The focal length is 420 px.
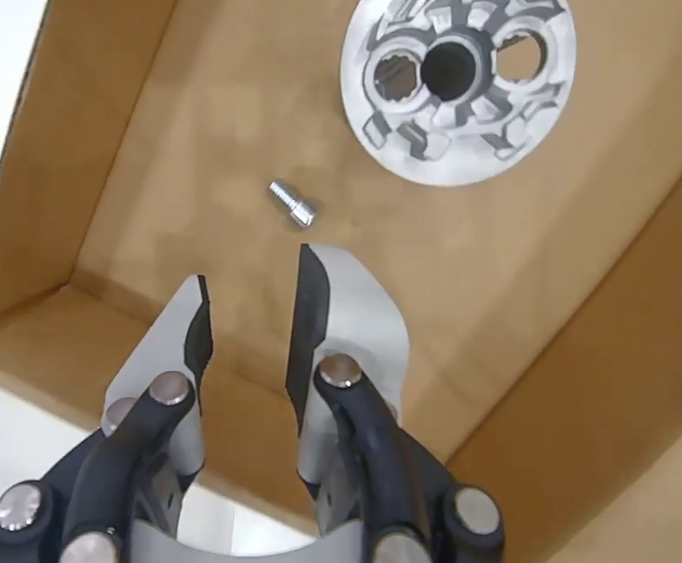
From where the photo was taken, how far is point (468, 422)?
210 mm

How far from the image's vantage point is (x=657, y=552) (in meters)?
0.151

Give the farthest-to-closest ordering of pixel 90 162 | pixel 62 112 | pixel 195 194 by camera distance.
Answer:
pixel 195 194
pixel 90 162
pixel 62 112

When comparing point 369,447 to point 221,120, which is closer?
point 369,447

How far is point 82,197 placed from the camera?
0.143 metres

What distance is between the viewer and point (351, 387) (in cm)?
8.6

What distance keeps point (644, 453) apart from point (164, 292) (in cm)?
18.8

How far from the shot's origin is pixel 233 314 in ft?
0.602

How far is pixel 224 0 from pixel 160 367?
133 millimetres

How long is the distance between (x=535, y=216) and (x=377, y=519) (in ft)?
0.496

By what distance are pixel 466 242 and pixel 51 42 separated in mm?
162

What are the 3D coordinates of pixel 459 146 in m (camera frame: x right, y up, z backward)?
(0.032, 0.036, -0.118)

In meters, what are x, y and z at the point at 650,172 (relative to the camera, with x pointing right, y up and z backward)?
(0.125, 0.044, -0.181)

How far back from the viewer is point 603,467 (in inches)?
6.40

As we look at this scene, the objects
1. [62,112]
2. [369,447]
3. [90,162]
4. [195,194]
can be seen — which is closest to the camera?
[369,447]

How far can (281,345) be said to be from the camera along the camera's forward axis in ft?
0.626

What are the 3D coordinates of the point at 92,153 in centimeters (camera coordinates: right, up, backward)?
(-8.9, 4.5, -13.4)

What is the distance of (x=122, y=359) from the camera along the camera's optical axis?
15.5 cm

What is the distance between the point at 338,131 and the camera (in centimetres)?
16.2

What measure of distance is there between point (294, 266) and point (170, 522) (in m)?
0.115

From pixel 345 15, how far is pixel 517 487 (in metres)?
0.196

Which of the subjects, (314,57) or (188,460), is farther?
(314,57)
